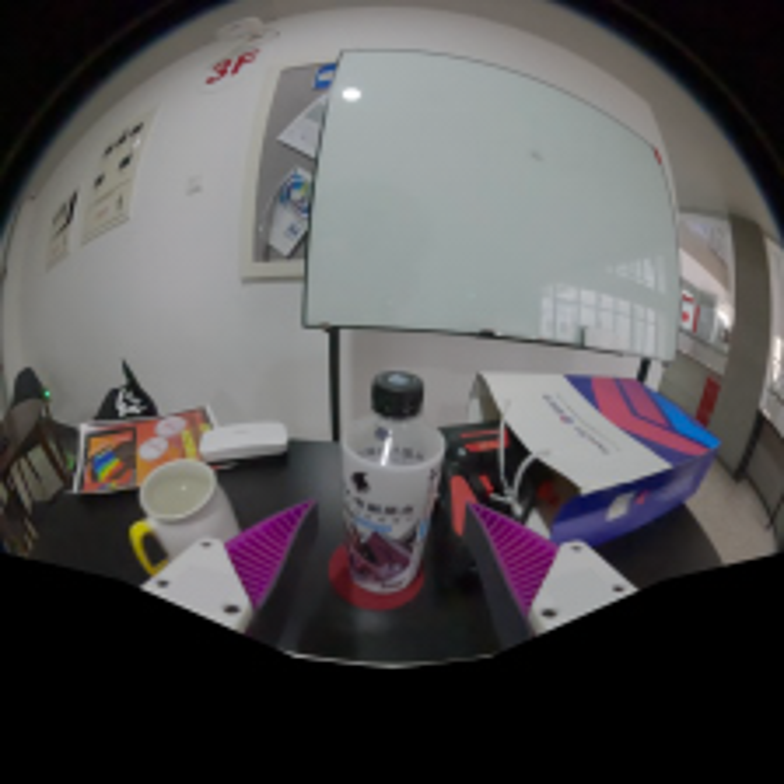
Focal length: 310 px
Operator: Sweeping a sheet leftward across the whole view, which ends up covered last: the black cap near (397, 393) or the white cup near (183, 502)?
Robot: the white cup
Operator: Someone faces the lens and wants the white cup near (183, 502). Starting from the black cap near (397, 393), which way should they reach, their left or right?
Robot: right
